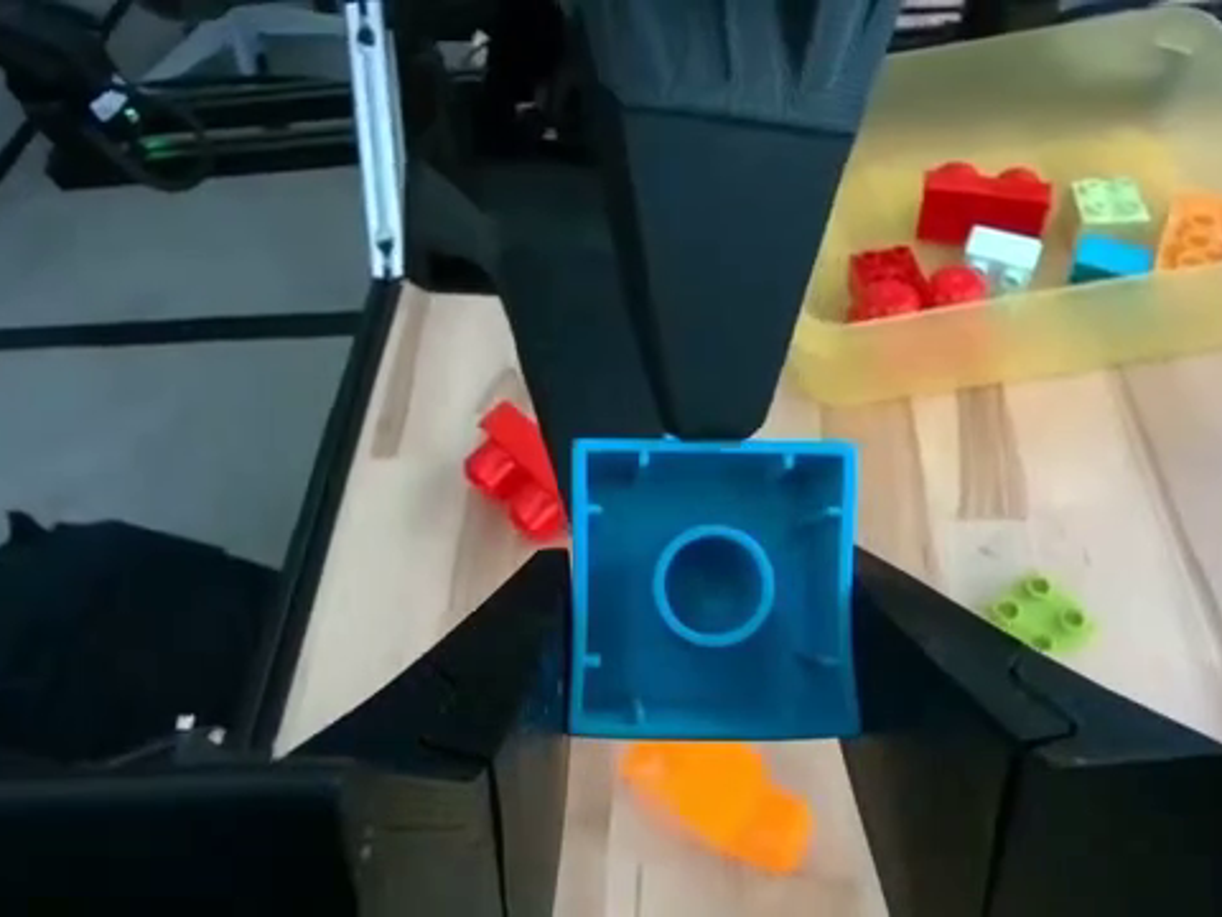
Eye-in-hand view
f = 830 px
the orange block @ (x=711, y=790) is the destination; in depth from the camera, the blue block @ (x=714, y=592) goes farther
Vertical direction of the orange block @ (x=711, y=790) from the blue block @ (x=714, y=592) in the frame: down
